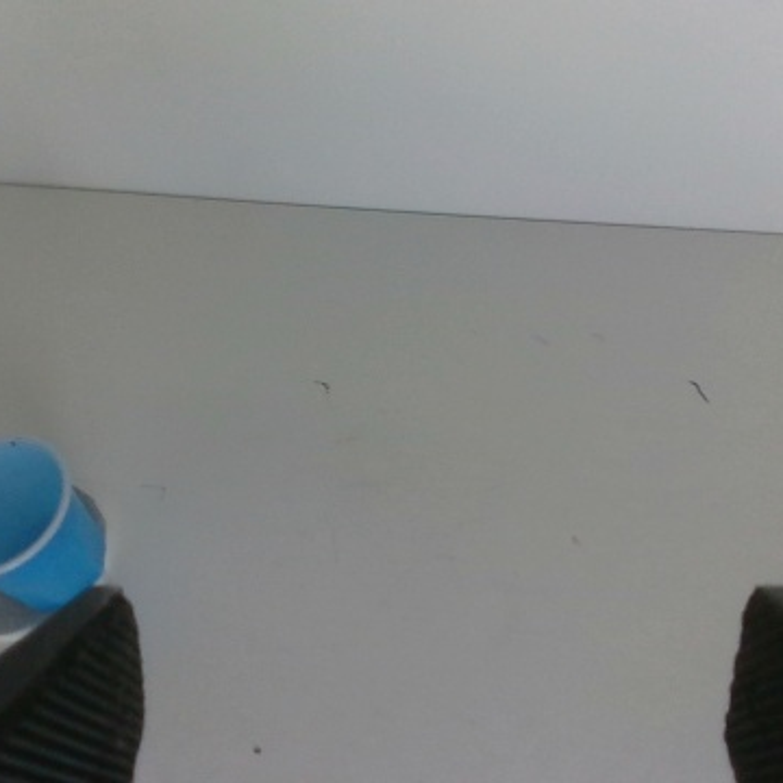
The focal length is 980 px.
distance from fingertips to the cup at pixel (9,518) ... 41.7 cm
